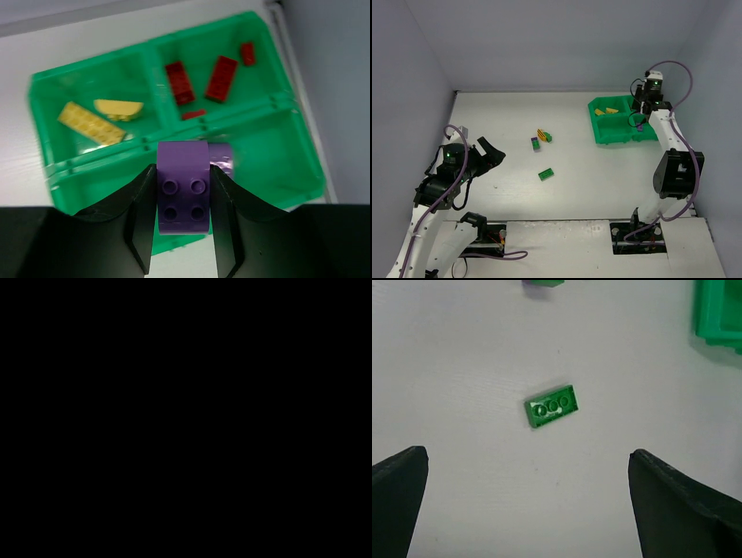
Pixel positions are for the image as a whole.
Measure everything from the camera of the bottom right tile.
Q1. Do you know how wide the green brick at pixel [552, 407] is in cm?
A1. 3.2

